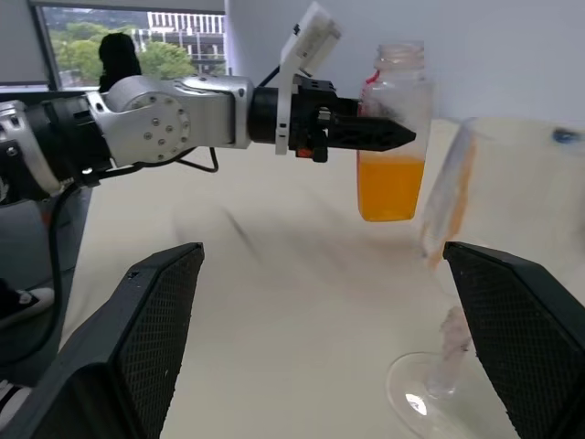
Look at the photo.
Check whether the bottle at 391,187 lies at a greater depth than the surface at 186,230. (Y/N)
N

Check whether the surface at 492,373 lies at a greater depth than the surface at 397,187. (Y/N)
N

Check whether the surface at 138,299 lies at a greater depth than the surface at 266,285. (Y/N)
N

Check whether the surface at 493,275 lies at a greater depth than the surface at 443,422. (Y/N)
N

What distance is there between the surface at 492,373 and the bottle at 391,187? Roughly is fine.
Around 276 mm

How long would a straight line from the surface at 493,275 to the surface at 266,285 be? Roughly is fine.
Around 253 mm

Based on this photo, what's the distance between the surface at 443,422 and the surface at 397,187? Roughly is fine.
Around 199 mm

